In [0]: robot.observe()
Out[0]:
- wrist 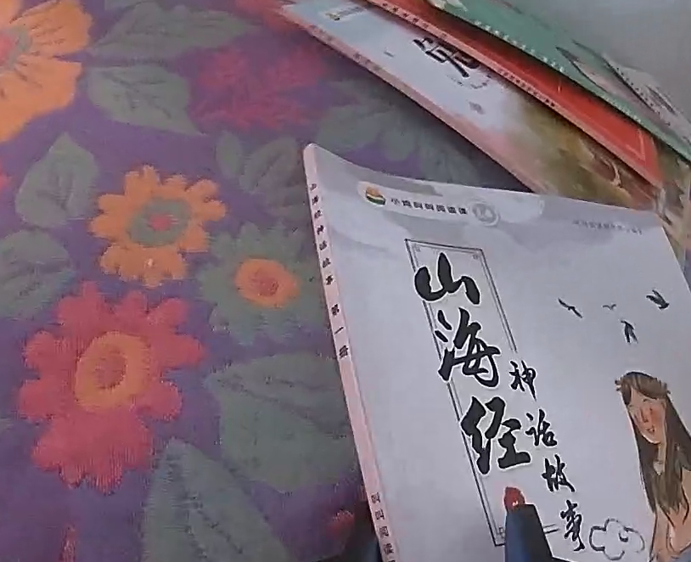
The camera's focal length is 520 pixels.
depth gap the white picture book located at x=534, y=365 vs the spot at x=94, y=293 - 1.1 inches
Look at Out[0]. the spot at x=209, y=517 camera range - 4.0 inches
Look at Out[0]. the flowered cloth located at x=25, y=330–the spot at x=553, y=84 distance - 10.9 inches
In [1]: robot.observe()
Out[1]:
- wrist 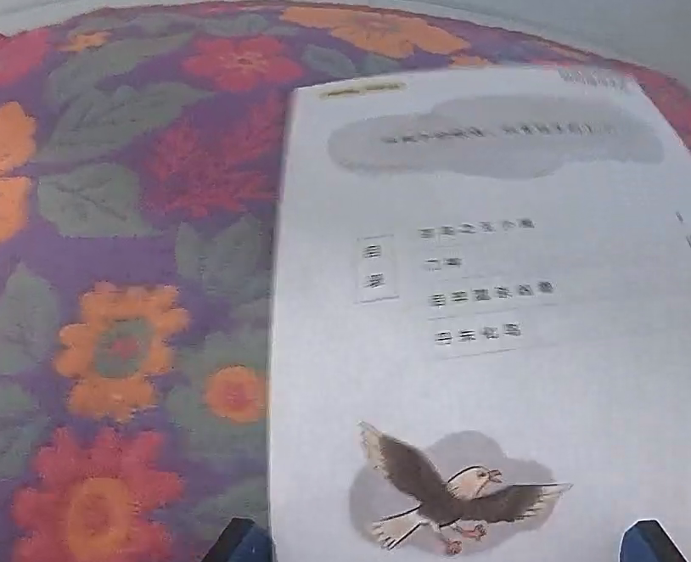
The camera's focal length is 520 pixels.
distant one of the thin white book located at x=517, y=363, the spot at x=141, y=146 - The spot at x=141, y=146
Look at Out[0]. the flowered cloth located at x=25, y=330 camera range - 4.4 inches
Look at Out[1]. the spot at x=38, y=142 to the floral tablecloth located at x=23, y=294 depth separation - 1.8 inches
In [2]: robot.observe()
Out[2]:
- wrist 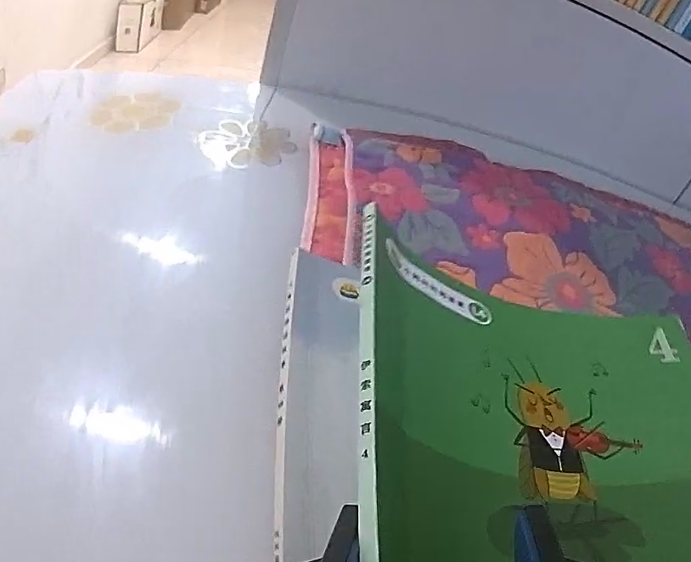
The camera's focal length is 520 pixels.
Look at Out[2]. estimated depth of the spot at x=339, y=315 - 7.4 inches
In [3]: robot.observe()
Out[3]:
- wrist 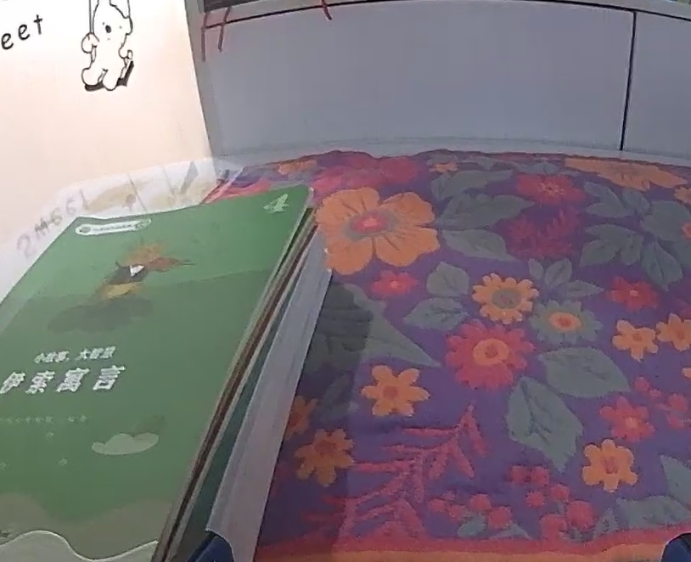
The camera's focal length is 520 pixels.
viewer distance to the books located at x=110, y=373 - 7.1 inches
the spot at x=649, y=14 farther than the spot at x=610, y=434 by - 9.9 inches
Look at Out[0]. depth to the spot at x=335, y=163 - 7.3 inches
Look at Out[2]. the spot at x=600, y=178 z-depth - 20.6 inches
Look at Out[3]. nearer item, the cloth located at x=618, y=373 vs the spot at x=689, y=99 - The cloth located at x=618, y=373
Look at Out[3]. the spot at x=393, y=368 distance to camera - 9.7 inches
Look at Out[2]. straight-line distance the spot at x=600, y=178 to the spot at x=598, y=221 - 5.2 inches
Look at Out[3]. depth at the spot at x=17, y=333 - 8.7 inches
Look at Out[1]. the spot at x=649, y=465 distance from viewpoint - 4.3 inches
